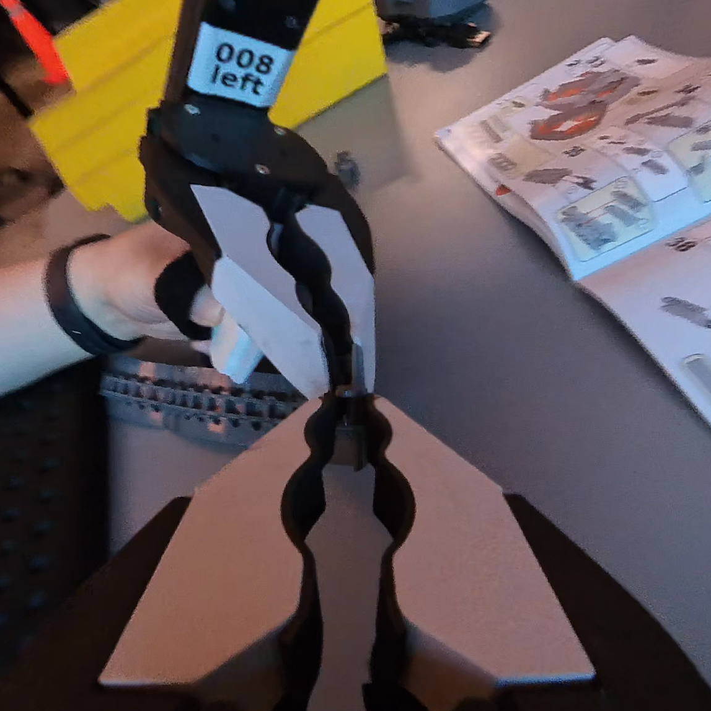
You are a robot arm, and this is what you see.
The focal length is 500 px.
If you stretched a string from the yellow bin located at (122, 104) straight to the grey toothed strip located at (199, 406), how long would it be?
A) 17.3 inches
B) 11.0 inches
B
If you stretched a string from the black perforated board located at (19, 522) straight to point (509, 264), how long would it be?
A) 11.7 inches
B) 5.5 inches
A
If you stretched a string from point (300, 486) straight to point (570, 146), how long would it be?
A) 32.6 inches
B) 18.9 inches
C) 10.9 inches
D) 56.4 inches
C
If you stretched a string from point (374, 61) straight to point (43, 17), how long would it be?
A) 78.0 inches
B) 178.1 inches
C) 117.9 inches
A
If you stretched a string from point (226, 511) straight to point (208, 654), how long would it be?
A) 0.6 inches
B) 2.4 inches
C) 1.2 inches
C
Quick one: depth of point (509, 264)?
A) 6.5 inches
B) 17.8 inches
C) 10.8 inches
C
